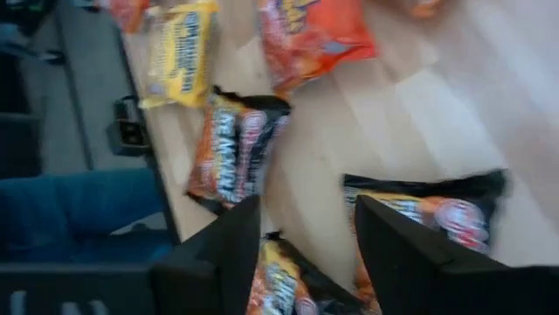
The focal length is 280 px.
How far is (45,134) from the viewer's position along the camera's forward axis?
7.184 feet

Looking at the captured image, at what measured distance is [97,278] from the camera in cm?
3.4

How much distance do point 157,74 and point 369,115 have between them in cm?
27.4

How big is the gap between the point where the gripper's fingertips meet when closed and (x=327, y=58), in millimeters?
174

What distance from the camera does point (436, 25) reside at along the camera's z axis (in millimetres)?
249

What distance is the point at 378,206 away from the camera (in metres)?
0.094

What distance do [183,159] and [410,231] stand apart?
0.350 metres

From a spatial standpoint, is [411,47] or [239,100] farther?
[239,100]

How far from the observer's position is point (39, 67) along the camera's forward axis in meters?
2.348

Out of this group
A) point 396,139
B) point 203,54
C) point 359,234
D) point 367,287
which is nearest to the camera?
point 359,234

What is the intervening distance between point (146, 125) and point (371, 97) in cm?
32.7

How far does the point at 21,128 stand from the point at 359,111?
2.864 metres

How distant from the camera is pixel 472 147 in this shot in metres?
0.231

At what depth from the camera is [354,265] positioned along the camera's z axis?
0.270m

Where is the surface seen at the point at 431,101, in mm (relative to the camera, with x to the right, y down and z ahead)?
(130, -51, 247)

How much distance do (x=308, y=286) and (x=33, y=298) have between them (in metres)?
0.224

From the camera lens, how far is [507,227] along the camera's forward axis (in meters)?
0.216

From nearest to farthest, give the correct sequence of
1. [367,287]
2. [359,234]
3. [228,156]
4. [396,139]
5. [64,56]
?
[359,234]
[367,287]
[396,139]
[228,156]
[64,56]

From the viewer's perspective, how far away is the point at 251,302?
0.267 m

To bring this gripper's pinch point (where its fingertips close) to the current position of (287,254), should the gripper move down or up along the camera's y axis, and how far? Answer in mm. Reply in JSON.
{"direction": "down", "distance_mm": 70}

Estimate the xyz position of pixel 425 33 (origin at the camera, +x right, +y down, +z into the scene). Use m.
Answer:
(0.128, -0.113, 0.253)

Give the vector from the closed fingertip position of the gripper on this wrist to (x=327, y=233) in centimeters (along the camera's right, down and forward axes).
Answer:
(3.2, 5.6, 17.3)

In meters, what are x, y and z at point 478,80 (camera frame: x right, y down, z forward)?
(0.161, -0.065, 0.232)

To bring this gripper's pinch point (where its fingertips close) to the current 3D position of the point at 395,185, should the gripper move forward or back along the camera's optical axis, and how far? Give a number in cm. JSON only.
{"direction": "forward", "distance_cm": 11.6}

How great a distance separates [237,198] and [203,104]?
14.2 centimetres

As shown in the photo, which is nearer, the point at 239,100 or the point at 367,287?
the point at 367,287

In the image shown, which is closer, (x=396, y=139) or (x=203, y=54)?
(x=396, y=139)
